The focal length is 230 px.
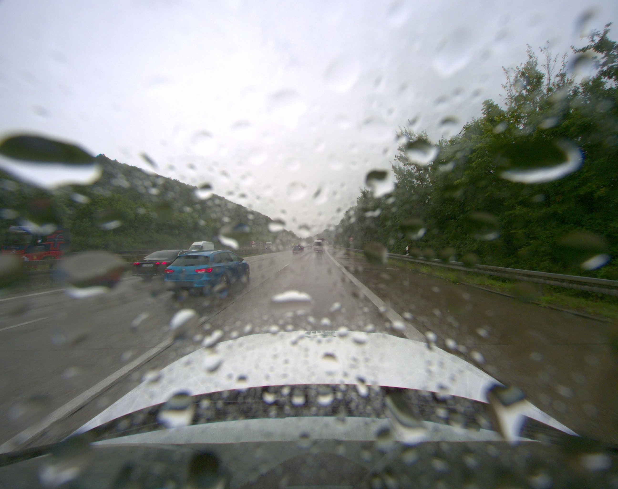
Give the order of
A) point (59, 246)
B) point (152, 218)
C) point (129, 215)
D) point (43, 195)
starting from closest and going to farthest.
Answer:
1. point (59, 246)
2. point (43, 195)
3. point (129, 215)
4. point (152, 218)

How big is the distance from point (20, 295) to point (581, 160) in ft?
64.6

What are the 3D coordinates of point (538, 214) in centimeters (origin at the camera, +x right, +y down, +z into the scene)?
(934, -117, 959)

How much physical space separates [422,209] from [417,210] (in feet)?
1.64

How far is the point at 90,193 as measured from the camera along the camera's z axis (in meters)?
40.2

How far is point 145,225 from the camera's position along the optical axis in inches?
2059

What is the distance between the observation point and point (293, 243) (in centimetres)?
4358

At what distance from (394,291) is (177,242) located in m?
61.8

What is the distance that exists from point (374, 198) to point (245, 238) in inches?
983

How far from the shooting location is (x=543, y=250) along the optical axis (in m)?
9.86

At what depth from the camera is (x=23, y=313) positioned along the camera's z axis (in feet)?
17.4

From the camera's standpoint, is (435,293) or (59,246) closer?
(435,293)

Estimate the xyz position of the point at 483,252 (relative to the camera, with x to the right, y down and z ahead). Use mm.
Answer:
(9942, 571, 13505)

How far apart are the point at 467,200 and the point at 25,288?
78.4 feet

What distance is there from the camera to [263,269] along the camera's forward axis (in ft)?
148

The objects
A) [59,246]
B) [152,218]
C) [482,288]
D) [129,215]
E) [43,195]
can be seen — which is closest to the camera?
[482,288]

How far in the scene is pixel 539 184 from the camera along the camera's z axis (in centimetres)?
966

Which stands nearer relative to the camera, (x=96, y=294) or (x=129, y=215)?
(x=96, y=294)

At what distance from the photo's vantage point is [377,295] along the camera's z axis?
6802 mm

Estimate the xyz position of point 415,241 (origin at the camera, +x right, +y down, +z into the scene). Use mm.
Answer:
(9710, -144, 21952)

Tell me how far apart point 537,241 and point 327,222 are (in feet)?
116

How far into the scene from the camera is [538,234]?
989 cm

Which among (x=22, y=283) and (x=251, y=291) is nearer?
(x=251, y=291)
